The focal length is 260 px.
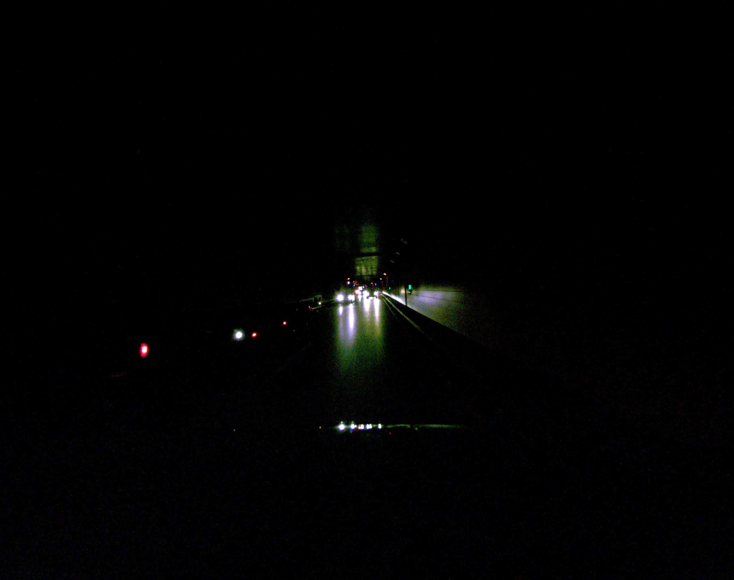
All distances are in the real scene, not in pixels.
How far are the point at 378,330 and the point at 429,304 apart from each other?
2.47 meters

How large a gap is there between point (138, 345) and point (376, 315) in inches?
521

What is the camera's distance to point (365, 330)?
10.2 metres

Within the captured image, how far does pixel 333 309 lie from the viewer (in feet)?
73.8

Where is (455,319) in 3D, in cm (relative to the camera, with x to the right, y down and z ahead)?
(253, 76, 753)

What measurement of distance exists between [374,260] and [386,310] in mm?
9947

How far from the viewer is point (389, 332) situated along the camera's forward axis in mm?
9624

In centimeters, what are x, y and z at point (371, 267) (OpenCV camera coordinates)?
(49, -363, 3653)

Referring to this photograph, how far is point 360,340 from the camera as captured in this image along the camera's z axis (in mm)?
8414

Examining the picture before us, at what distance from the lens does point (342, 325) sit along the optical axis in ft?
39.7

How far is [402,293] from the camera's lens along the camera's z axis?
22.0 metres

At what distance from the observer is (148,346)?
278cm

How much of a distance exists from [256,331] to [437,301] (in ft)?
21.0

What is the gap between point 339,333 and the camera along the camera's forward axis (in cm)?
1000

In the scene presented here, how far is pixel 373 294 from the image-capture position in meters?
43.2

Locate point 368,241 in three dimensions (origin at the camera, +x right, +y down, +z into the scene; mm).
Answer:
(13, -3228, 16370)
